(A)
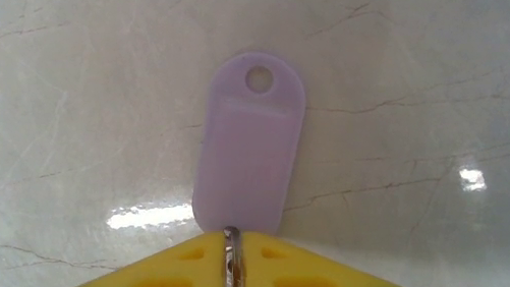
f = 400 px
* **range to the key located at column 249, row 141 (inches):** 3.7
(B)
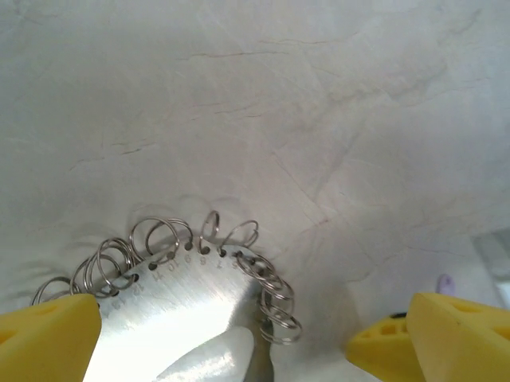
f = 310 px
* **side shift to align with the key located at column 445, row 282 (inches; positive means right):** 6.5
